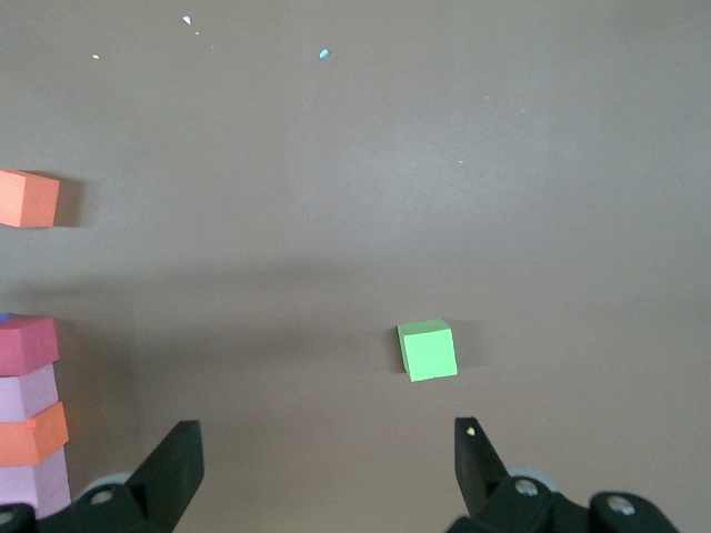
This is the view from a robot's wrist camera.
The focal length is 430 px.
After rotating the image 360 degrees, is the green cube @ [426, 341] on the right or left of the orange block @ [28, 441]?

right

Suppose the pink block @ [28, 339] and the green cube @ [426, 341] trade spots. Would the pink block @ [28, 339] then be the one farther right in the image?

yes

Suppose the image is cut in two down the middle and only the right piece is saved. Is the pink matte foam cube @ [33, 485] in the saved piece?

no

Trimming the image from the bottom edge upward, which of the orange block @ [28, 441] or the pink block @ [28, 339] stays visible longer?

the pink block

